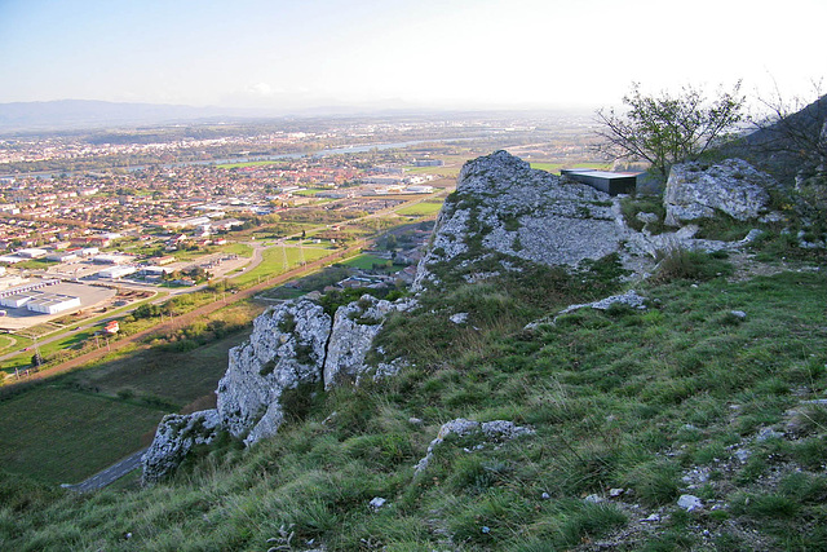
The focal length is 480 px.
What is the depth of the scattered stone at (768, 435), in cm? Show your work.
Opposite edges: (755, 438), (784, 432)
Real span ≈ 26.3 cm
Span in pixels = √((784 - 755)² + (438 - 432)²) = 30 px
Distance = focal length · real span / span in pixels = 480 · 26.3 / 30 = 420.8 cm
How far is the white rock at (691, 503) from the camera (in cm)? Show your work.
Opposite edges: (677, 501), (702, 505)
Real span ≈ 19.3 cm
Span in pixels = √((702 - 677)² + (505 - 501)²) = 25 px
Distance = focal length · real span / span in pixels = 480 · 19.3 / 25 = 370.6 cm
